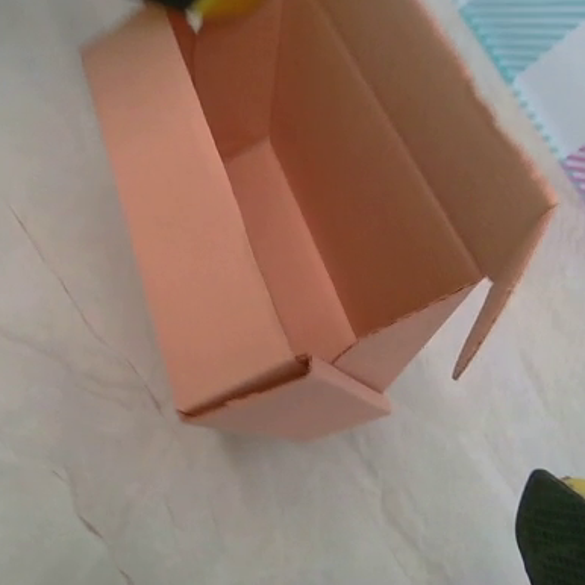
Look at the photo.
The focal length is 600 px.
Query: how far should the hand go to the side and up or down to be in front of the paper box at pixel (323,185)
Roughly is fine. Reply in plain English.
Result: 40 millimetres right and 2 millimetres up, roughly.
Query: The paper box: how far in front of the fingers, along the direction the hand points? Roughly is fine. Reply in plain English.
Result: 174 millimetres from the fingertips.
